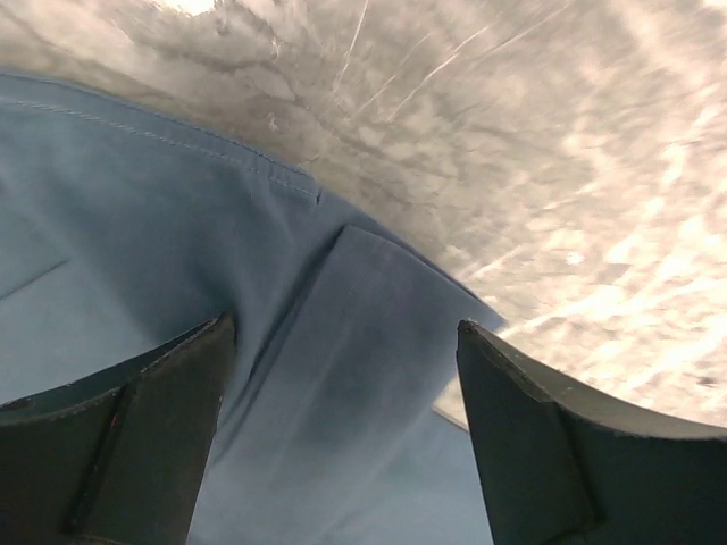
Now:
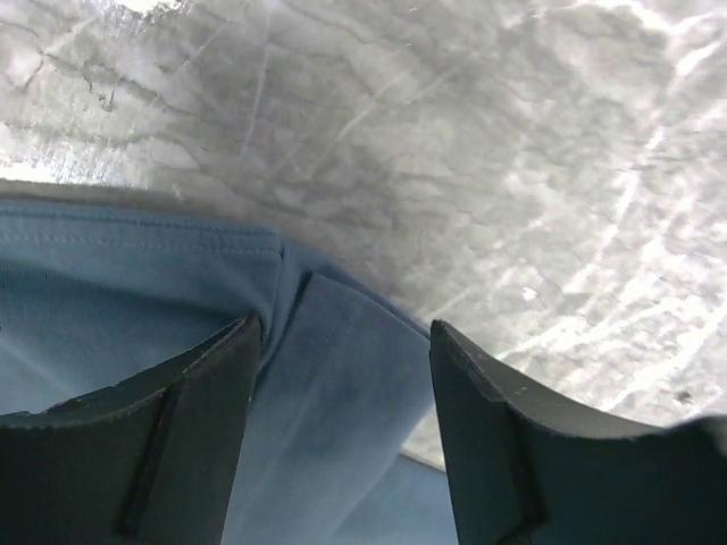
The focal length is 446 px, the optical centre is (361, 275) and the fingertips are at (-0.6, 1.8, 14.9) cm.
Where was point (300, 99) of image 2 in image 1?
[392, 42]
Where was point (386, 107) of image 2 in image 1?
[468, 58]
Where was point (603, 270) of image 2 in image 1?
[644, 243]
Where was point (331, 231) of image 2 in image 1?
[403, 174]
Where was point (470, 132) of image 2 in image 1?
[539, 90]
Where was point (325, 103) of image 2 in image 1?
[414, 49]
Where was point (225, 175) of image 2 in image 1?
[316, 109]
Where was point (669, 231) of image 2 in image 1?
[709, 209]
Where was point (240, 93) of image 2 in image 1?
[340, 31]
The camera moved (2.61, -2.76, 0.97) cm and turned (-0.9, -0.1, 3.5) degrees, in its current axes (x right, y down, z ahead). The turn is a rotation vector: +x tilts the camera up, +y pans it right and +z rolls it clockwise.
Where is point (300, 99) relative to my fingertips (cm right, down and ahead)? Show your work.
Match in image 1: (392, 42)
Lens distortion: small
Without the rotation = (392, 42) rotated by (0.9, 0.1, -3.5) degrees = (378, 31)
Disparity in x = 378 - 300 = 78 px
Pixels from centre = 378 - 361 = 17 px
Depth = (focal length · move right - pixels from centre · move ahead) / disparity = (446 · 2.61 - 17 · 0.97) / 78 = (1164.06 - 16.49) / 78 = 1147.57 / 78 = 14.7 cm
Right of the camera = (x - centre x) · depth / focal length = (300 - 361) · 14.7 / 446 = -2.0 cm
Down from the camera = (y - centre y) · depth / focal length = (99 - 275) · 14.7 / 446 = -5.8 cm
From the fingertips = (right, down, depth) - fingertips = (-2.0, -5.8, 14.7) - (-0.6, 1.8, 14.9) = (-1.4, -7.6, -0.2) cm
Between the fingers? no
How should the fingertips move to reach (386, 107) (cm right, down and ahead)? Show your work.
Match in image 1: (468, 58)
Lens distortion: small
Without the rotation = (468, 58) rotated by (0.9, 0.1, -3.5) degrees = (456, 43)
Disparity in x = 456 - 386 = 70 px
Pixels from centre = 456 - 361 = 95 px
Depth = (focal length · move right - pixels from centre · move ahead) / disparity = (446 · 2.61 - 95 · 0.97) / 70 = (1164.06 - 92.15) / 70 = 1071.91 / 70 = 15.3 cm
Right of the camera = (x - centre x) · depth / focal length = (386 - 361) · 15.3 / 446 = 0.9 cm
Down from the camera = (y - centre y) · depth / focal length = (107 - 275) · 15.3 / 446 = -5.8 cm
From the fingertips = (right, down, depth) - fingertips = (0.9, -5.8, 15.3) - (-0.6, 1.8, 14.9) = (1.5, -7.6, 0.4) cm
Between the fingers? no
